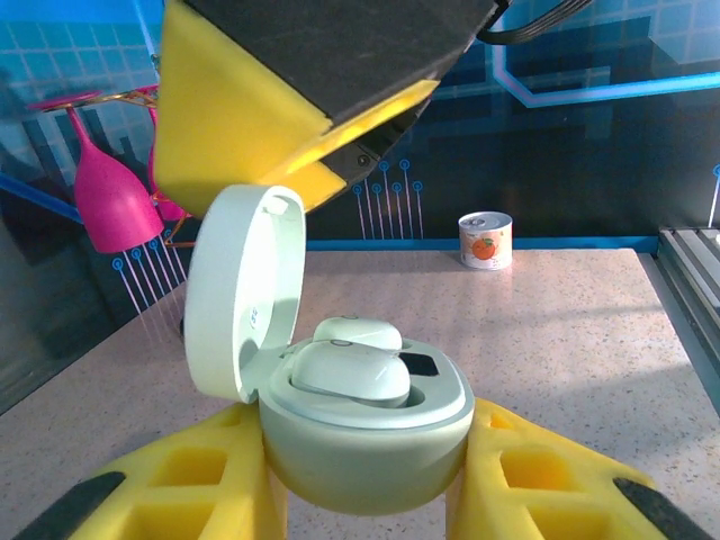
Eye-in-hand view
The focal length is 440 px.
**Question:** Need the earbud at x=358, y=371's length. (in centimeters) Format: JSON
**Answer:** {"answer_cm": 2.1}

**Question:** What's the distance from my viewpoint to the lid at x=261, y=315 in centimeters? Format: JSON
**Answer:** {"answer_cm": 10.0}

